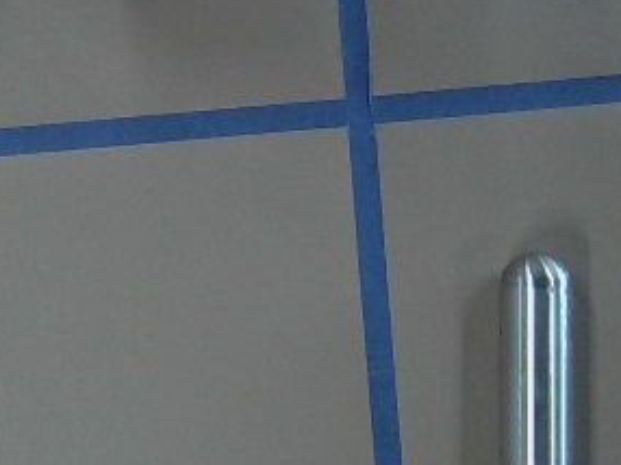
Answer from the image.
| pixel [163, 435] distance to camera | 36 cm. |
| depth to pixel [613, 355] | 36 cm. |
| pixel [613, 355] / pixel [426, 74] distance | 12 cm. |
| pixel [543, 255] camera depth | 36 cm. |
